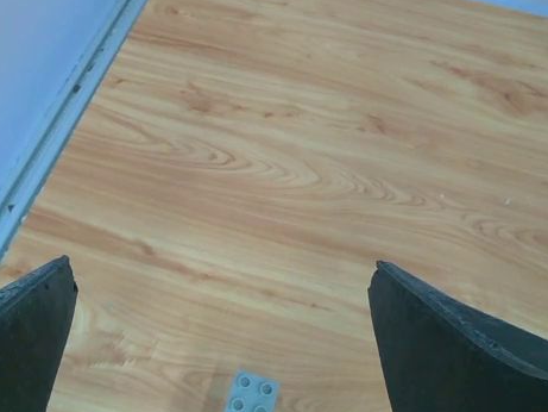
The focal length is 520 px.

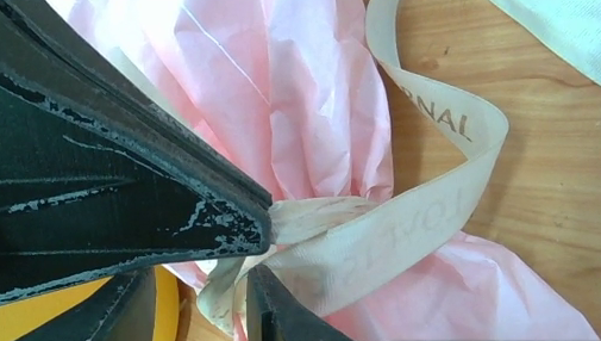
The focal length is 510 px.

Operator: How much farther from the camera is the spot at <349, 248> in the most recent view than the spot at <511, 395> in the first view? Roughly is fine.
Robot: 72 mm.
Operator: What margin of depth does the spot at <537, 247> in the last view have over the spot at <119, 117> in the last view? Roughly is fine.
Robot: 96 mm.
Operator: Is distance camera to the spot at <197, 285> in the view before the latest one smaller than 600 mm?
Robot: Yes.
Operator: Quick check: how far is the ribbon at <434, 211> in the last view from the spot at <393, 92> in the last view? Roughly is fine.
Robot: 91 mm.
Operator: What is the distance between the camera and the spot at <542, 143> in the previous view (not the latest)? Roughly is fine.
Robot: 558 mm.
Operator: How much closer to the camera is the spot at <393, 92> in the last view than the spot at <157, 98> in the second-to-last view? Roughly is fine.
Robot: 275 mm.
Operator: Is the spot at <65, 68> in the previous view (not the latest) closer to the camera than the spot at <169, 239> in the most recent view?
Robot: No.
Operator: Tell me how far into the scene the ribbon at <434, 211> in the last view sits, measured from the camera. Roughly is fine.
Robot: 170 mm.
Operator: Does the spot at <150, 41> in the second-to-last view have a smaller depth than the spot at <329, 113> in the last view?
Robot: No.
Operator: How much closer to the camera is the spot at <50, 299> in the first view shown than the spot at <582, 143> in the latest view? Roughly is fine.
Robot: 76 mm.
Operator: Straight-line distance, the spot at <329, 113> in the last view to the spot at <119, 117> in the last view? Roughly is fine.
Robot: 92 mm.
